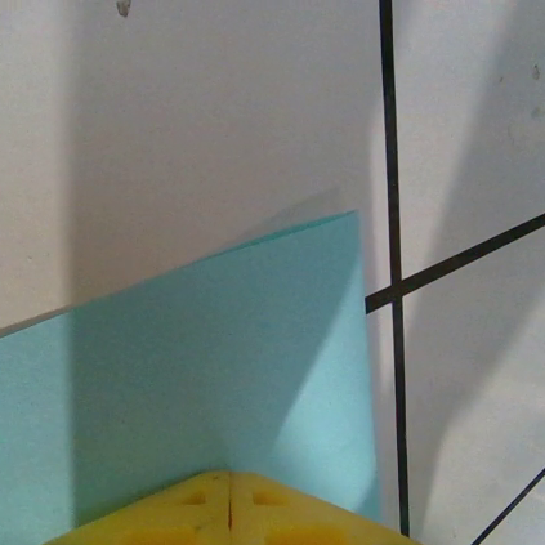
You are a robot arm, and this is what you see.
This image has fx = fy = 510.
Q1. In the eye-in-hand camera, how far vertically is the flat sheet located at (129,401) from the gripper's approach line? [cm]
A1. 2.5 cm up in the wrist view.

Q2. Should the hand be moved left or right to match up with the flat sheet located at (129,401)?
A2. It's left for the flat sheet located at (129,401).

